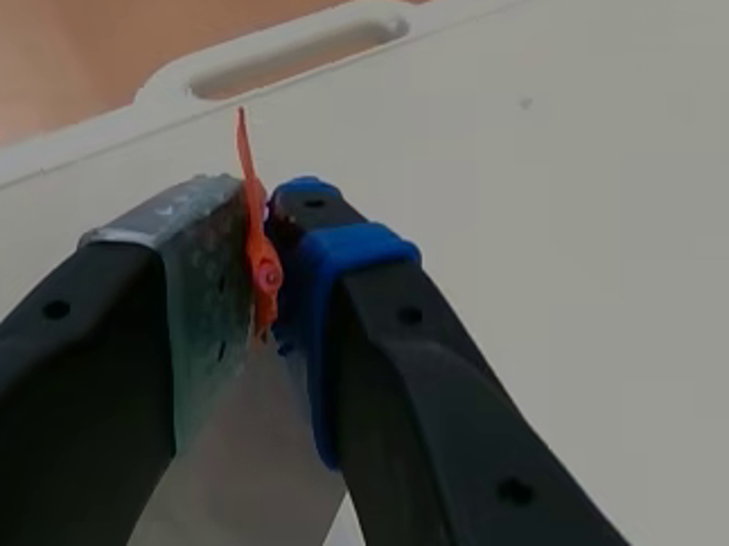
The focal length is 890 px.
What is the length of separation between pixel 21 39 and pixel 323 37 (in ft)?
1.328

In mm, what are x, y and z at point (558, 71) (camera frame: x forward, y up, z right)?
(383, 89, 85)

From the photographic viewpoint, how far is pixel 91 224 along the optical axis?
12.62 inches

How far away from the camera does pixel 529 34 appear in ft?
1.294

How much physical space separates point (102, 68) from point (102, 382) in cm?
65.0

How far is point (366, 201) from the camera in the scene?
338 millimetres

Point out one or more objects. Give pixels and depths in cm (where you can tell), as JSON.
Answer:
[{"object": "orange handle", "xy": [258, 247], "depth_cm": 12.1}, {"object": "grey plate", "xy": [222, 522]}]

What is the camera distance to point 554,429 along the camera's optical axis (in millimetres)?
295

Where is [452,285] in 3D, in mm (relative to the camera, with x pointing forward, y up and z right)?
(322, -4, 32)

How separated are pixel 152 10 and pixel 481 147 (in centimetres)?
46.6

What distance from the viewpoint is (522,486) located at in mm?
69

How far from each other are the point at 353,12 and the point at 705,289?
0.648ft

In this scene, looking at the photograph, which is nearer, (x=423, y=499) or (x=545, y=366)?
(x=423, y=499)

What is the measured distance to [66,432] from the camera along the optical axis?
0.274 ft

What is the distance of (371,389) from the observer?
90 mm

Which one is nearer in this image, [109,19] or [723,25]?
[723,25]

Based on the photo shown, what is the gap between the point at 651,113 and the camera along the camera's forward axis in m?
0.374

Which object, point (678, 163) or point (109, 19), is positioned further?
point (109, 19)
